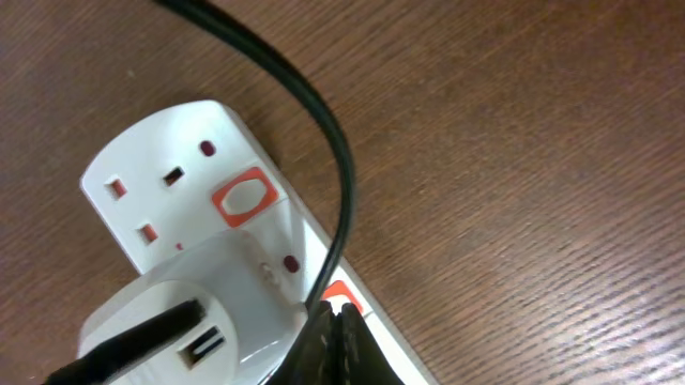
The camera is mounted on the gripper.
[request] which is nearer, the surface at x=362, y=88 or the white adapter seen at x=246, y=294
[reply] the white adapter seen at x=246, y=294
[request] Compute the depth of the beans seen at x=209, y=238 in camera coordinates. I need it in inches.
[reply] not found
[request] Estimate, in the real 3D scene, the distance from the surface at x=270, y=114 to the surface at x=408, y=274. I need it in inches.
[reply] 3.7 inches
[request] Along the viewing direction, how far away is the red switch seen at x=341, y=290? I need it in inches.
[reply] 5.3 inches
